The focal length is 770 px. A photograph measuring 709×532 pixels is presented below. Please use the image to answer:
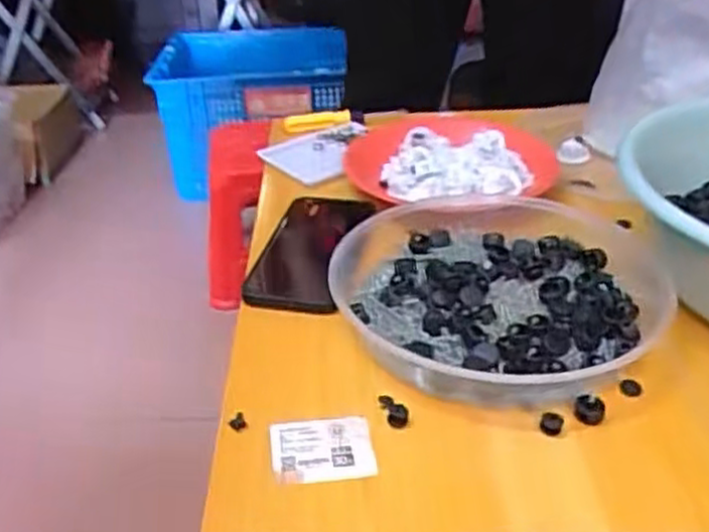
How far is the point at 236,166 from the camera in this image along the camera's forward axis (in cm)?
131.0

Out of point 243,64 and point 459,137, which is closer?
point 459,137

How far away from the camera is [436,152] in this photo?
743mm

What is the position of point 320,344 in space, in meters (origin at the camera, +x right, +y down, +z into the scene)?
(-0.026, 0.060, 0.589)

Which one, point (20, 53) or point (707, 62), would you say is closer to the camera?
point (707, 62)

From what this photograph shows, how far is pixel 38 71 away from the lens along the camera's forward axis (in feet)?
6.291

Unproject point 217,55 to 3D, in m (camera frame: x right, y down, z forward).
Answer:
(-0.330, -0.504, 1.826)

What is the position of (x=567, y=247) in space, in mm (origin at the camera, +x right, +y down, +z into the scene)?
(166, -15, 611)

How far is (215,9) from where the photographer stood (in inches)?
79.91

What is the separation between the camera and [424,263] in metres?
0.593

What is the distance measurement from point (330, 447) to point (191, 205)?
4.779ft

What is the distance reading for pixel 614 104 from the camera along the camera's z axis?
76.8 cm

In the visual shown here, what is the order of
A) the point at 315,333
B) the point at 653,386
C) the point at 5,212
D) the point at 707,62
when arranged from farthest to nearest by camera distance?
the point at 5,212
the point at 707,62
the point at 315,333
the point at 653,386

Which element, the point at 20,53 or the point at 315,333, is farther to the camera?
the point at 20,53

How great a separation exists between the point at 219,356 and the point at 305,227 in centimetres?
37.4

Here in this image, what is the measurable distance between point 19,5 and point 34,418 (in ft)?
3.220

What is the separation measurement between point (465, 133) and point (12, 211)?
4.310 feet

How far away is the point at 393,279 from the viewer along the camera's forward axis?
0.575 meters

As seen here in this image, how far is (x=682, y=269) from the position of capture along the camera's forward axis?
55.2cm

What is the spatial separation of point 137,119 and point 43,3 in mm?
488

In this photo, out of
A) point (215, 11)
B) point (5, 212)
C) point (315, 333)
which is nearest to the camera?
point (315, 333)

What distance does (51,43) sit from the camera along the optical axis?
1.919 meters

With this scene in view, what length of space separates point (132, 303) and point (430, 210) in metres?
1.132
